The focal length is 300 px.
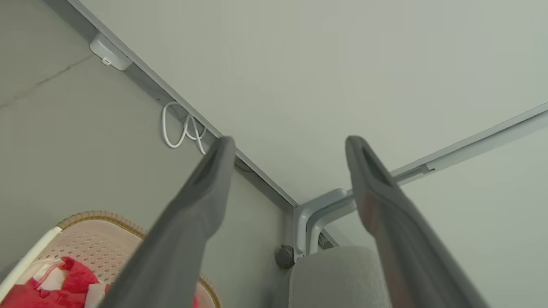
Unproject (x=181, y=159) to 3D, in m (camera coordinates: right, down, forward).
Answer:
(-0.236, 0.012, 0.795)

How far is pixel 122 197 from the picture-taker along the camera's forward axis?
0.63 meters

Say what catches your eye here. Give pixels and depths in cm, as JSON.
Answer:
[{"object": "basket", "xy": [93, 218], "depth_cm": 41.1}, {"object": "seat", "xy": [330, 291], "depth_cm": 64.6}]

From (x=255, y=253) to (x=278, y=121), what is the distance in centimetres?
37.5

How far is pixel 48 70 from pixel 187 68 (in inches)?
10.64

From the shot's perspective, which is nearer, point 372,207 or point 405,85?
point 372,207

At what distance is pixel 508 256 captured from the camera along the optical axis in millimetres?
1059

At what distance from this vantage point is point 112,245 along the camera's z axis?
1.523 ft

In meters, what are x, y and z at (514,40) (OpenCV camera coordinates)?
(0.530, -0.248, 0.580)

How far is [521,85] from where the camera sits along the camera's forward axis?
64.7 centimetres

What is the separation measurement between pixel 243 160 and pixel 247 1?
0.46 m

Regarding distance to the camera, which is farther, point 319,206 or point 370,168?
point 319,206

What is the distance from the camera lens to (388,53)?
636mm

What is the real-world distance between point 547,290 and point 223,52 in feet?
5.21

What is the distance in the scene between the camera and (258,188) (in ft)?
3.30

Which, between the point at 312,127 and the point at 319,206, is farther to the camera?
the point at 319,206

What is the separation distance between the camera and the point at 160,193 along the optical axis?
2.310 ft

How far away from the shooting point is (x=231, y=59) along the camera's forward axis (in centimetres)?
68.7
